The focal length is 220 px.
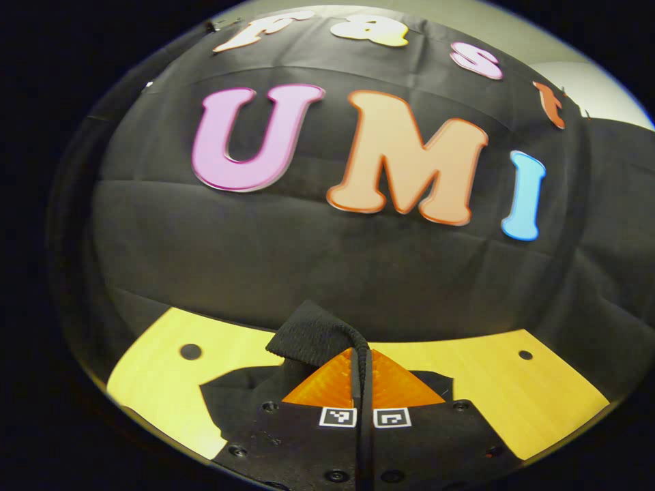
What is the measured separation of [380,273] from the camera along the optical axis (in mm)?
457

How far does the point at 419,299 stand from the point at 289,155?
470mm

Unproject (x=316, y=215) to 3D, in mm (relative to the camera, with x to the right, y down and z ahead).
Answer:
(-22, -68, 425)

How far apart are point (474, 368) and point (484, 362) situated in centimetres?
4.8

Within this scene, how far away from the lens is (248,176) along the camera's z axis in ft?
1.329

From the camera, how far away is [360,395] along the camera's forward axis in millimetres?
80

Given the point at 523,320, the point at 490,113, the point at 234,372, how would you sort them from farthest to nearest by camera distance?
1. the point at 523,320
2. the point at 490,113
3. the point at 234,372

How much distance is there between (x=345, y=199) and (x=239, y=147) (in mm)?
265

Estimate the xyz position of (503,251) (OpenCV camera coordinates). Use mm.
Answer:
(469, 19, 440)

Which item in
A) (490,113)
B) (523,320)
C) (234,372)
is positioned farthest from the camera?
(523,320)

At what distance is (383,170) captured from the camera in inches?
15.82

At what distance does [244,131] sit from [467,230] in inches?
22.49

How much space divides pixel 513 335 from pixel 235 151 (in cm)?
97.7

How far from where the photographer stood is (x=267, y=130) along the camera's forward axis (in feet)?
1.258

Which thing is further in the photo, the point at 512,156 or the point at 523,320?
the point at 523,320

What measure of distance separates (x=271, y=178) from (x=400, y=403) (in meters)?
0.435

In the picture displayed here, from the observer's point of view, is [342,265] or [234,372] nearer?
[234,372]

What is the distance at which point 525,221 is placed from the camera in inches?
16.44

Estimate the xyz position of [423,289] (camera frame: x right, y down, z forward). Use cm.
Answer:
(22.5, 12.0, 46.7)

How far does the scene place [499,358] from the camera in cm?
35.4

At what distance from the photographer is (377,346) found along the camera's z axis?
45.6cm

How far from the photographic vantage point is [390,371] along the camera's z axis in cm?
10.2
